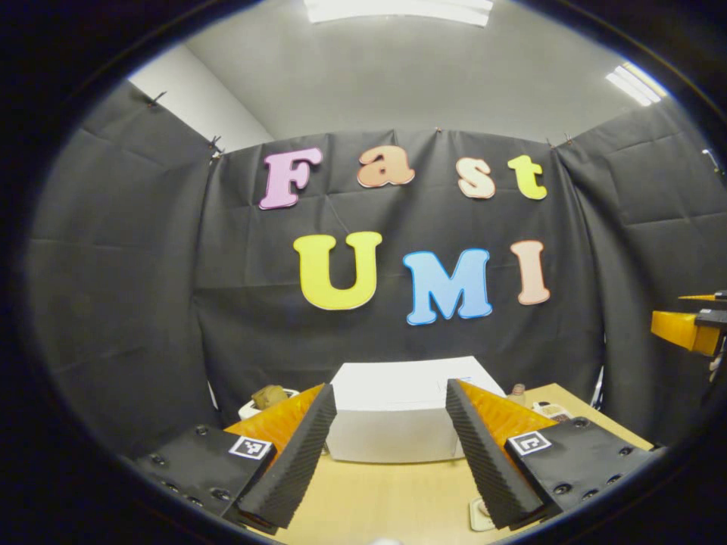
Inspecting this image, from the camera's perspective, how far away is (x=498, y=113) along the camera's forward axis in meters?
1.602

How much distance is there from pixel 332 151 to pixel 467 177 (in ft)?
2.271

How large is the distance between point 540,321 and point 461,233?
595mm

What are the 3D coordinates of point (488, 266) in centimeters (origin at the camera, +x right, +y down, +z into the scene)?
(53.5, -3.3, 93.7)

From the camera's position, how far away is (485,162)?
1.023 metres

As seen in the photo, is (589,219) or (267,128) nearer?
(589,219)

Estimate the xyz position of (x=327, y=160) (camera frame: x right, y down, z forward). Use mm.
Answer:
(-190, -633, 1078)

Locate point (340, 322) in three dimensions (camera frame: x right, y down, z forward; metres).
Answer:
(-0.092, 0.218, 0.918)

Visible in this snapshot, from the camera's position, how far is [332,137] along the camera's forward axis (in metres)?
1.122

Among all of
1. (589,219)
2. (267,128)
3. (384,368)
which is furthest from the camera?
(267,128)

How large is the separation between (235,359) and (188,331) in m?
0.248

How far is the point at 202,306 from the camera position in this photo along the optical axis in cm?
88.5

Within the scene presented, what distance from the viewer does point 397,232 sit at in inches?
38.48

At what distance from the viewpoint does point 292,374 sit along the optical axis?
0.883 metres

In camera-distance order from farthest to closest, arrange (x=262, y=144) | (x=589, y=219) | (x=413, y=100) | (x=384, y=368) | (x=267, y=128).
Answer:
1. (x=267, y=128)
2. (x=413, y=100)
3. (x=262, y=144)
4. (x=589, y=219)
5. (x=384, y=368)

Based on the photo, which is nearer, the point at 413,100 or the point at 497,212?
the point at 497,212

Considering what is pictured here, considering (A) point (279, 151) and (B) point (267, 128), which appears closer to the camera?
(A) point (279, 151)

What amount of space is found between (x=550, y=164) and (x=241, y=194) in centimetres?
174.1

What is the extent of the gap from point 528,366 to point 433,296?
0.612 meters

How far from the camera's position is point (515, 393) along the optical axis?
473 mm

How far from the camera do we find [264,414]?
9.8cm

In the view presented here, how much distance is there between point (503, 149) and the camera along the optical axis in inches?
40.81

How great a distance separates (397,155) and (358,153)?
19.4 cm
